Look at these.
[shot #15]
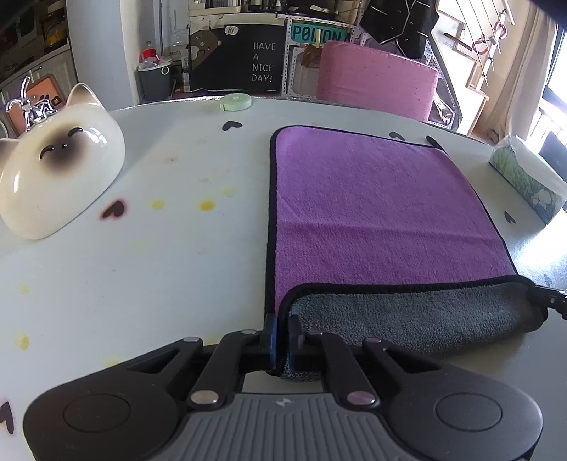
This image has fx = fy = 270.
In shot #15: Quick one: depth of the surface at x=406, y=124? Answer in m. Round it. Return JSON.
{"value_m": 0.40}
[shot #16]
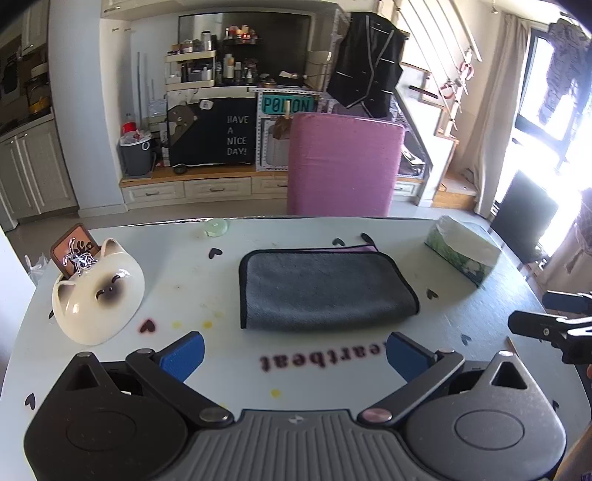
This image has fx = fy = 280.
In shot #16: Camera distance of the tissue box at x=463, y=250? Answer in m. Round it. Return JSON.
{"value_m": 0.52}
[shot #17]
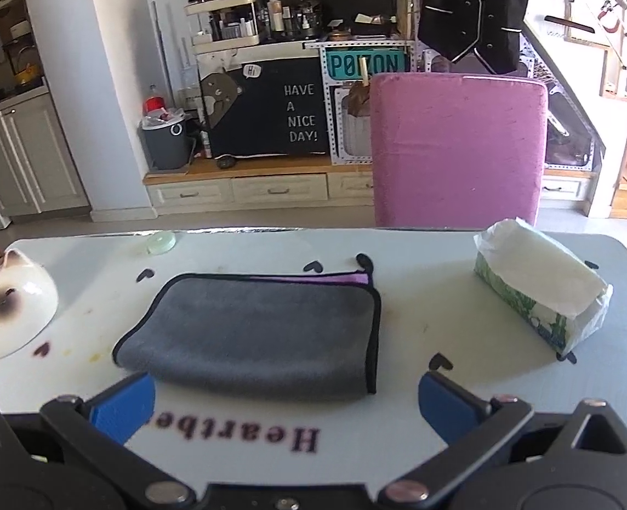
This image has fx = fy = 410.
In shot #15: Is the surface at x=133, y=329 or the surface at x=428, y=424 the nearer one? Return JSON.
{"value": "surface at x=428, y=424"}
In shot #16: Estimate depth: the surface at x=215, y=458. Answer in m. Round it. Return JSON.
{"value_m": 0.05}
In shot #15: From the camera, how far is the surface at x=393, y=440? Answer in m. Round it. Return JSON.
{"value_m": 0.04}
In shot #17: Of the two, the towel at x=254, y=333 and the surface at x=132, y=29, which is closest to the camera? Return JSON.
{"value": "towel at x=254, y=333"}
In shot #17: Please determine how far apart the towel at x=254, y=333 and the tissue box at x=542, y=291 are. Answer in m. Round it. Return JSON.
{"value_m": 0.33}
